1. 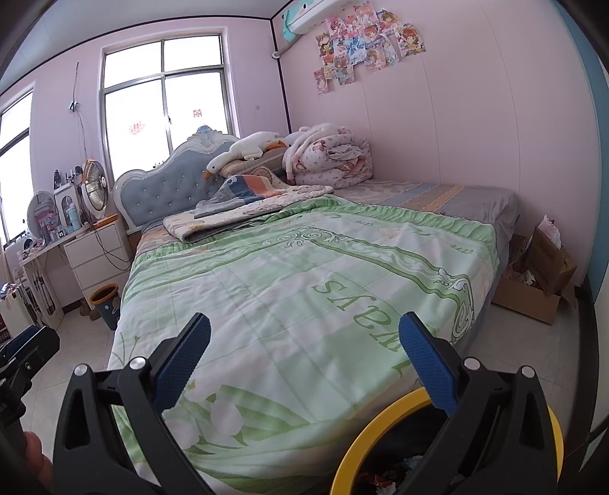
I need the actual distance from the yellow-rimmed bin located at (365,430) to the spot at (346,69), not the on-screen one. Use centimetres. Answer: Approximately 226.6 centimeters.
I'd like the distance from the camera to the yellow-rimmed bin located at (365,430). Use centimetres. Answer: That's 18.2 centimeters.
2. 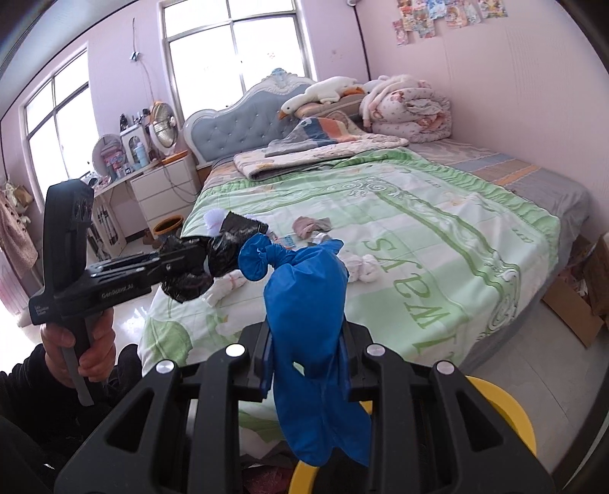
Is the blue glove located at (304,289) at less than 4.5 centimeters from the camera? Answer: No.
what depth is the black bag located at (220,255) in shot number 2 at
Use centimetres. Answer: Roughly 19.8 centimeters.
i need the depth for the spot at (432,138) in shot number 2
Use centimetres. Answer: I'd say 136.5 centimeters.
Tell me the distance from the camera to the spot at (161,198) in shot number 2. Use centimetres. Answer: Roughly 177.3 centimeters.
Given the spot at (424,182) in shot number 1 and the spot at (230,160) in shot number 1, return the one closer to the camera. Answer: Should be the spot at (424,182) in shot number 1.
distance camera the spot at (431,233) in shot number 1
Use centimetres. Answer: Estimated at 60.6 centimeters.
